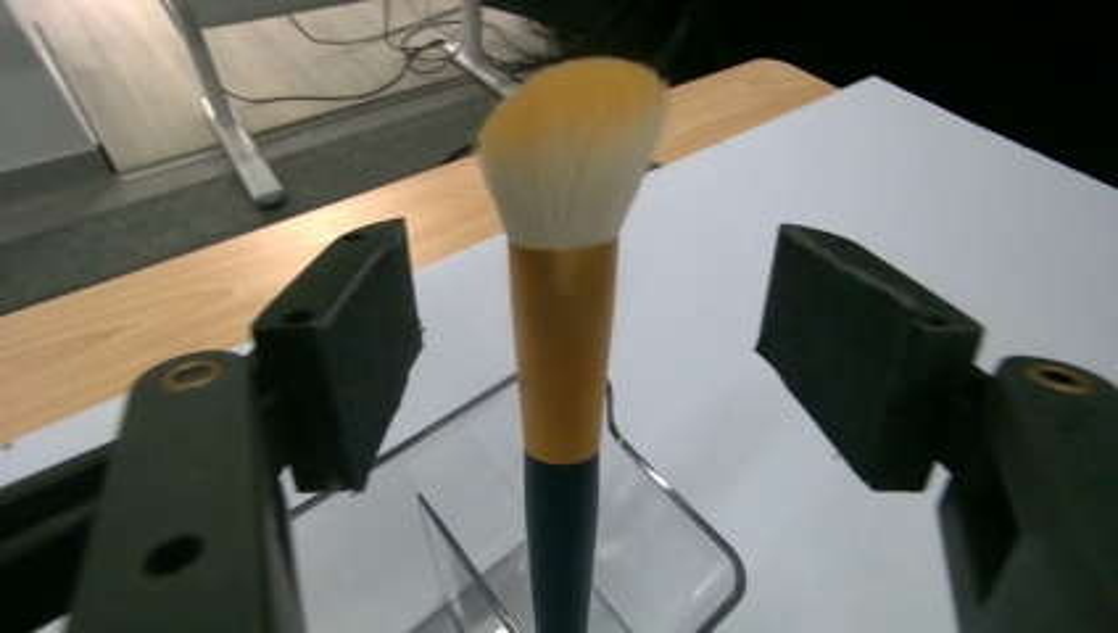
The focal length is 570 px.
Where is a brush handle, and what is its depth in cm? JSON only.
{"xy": [560, 483], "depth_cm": 12.2}
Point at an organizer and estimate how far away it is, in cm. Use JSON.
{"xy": [410, 547], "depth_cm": 18.3}
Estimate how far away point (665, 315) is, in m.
0.28
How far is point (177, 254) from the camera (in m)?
1.19
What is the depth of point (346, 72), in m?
1.75
